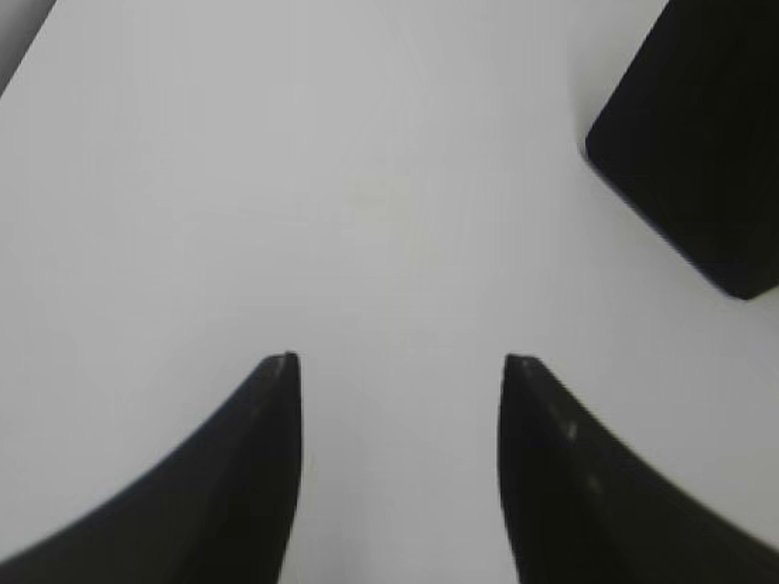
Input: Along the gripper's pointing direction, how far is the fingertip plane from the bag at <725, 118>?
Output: 28.9cm
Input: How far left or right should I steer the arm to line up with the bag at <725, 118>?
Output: right 18.7cm
